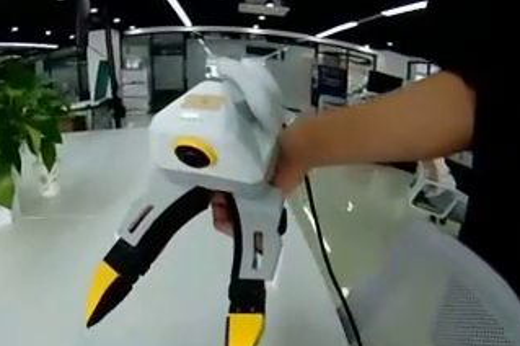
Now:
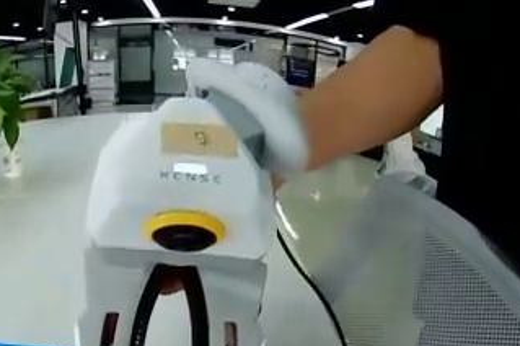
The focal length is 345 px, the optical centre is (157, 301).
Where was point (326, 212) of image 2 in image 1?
[359, 229]
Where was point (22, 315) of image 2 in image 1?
[62, 343]
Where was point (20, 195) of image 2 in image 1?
[58, 215]
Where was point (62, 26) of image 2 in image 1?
[95, 36]
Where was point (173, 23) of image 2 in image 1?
[205, 32]
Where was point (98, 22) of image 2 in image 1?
[130, 30]
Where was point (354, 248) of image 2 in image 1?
[379, 284]
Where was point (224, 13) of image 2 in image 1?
[254, 22]
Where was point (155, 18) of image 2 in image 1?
[187, 27]
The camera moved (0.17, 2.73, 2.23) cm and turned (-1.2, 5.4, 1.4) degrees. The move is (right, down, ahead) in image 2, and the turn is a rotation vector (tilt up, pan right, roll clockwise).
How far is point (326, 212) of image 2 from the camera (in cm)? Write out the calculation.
Match in image 1: (359, 229)
Lens distortion: too large to triangulate
Estimated depth ≈ 251.5 cm
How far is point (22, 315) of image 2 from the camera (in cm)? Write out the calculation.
Match in image 1: (62, 343)
Lens distortion: too large to triangulate
Estimated depth ≈ 33.7 cm
